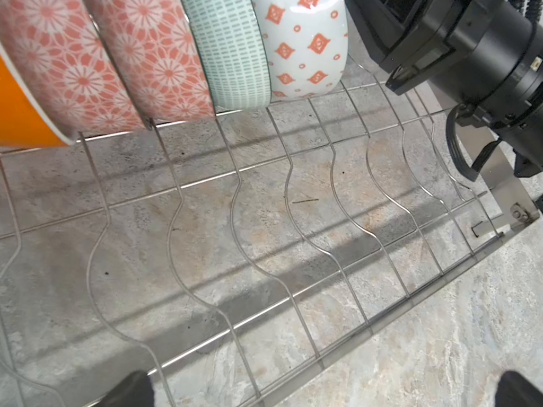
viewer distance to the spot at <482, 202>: 34.8 cm
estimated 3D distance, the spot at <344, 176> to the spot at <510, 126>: 14.6 cm
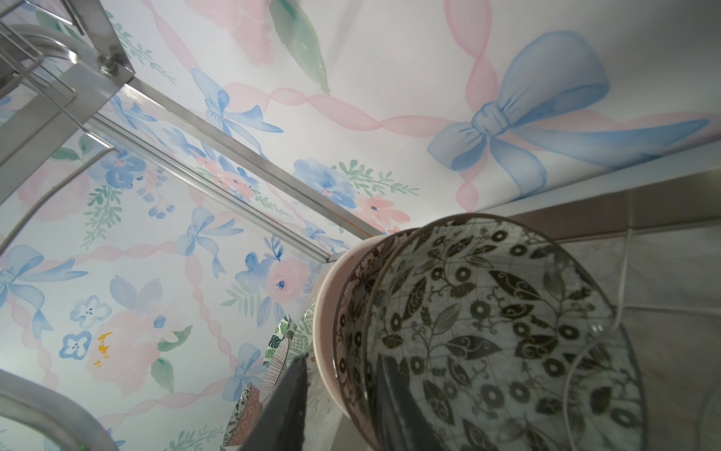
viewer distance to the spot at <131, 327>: 65.5 cm
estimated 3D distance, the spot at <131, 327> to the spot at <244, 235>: 35.4 cm
